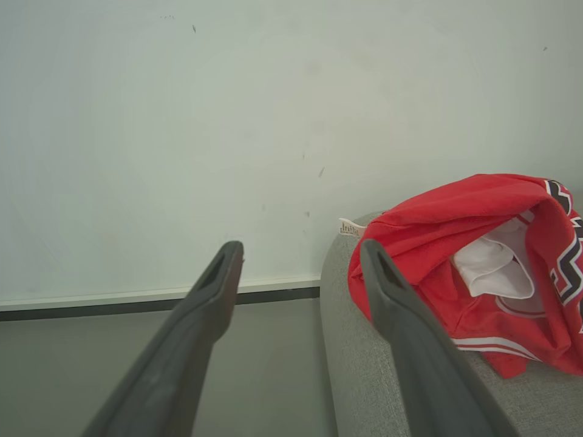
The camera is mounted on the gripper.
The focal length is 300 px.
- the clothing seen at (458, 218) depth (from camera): 0.22 m
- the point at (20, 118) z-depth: 0.53 m
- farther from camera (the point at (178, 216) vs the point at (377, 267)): the point at (178, 216)
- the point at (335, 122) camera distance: 0.53 m
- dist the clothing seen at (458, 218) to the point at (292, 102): 0.38 m
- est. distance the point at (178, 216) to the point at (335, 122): 0.36 m
